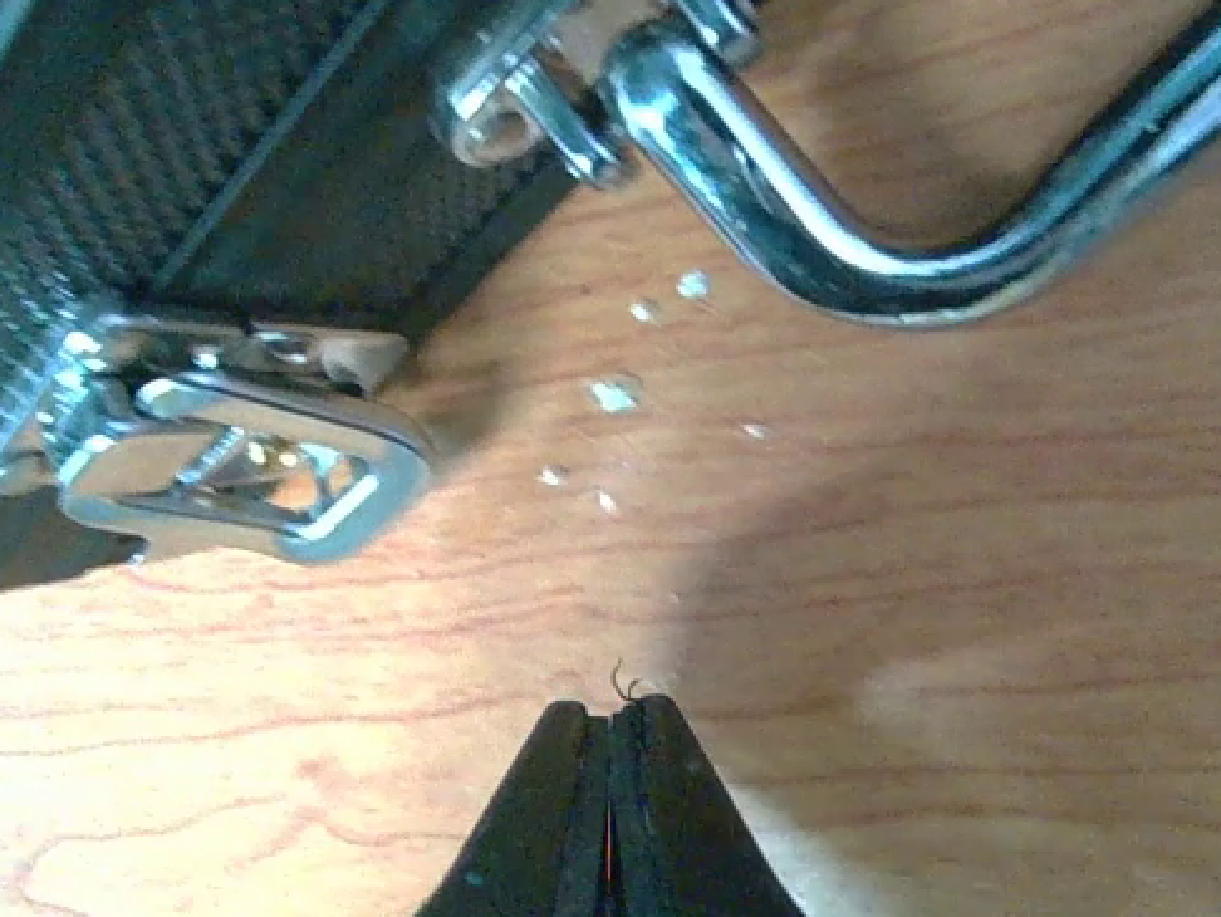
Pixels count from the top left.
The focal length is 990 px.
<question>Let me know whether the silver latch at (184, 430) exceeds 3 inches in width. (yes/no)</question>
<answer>No</answer>
